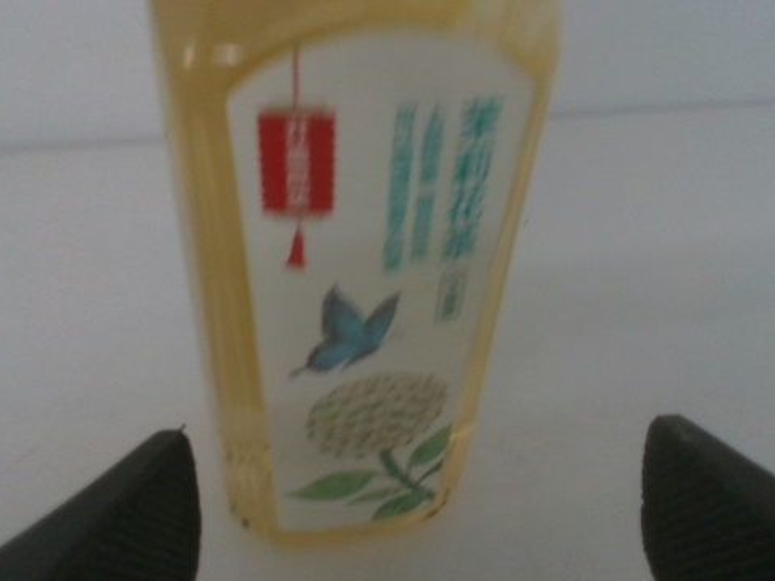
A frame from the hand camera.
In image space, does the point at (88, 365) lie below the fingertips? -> no
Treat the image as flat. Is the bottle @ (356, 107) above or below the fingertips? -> above
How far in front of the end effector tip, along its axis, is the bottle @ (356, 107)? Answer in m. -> 0.018 m
